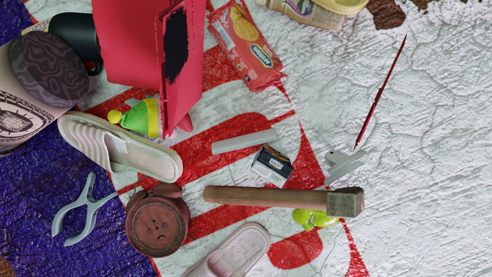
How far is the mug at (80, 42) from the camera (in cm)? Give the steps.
Edges: (52, 17), (101, 69)
Real size parallel to the image plane: about 13.7 cm
Size in pixels = sqrt((101 - 52)^2 + (69 - 17)^2) = 71 px
Focal length: about 350 px
Distance = focal length * real size / size in pixels = 350 * 13.7 / 71 = 67.5 cm
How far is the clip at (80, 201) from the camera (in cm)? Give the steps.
Edges: (95, 178), (51, 232)
Real size parallel to the image plane: about 14.6 cm
Size in pixels = sqrt((95 - 51)^2 + (232 - 178)^2) = 70 px
Distance = focal length * real size / size in pixels = 350 * 14.6 / 70 = 73.0 cm
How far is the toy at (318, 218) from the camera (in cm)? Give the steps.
Edges: (292, 217), (339, 220)
Real size parallel to the image plane: about 9.1 cm
Size in pixels = sqrt((339 - 292)^2 + (220 - 217)^2) = 47 px
Distance = focal length * real size / size in pixels = 350 * 9.1 / 47 = 67.8 cm
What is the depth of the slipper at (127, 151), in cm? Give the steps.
Edges: (57, 120), (181, 175)
Real size parallel to the image plane: about 25.5 cm
Size in pixels = sqrt((181 - 57)^2 + (175 - 120)^2) = 136 px
Distance = focal length * real size / size in pixels = 350 * 25.5 / 136 = 65.6 cm
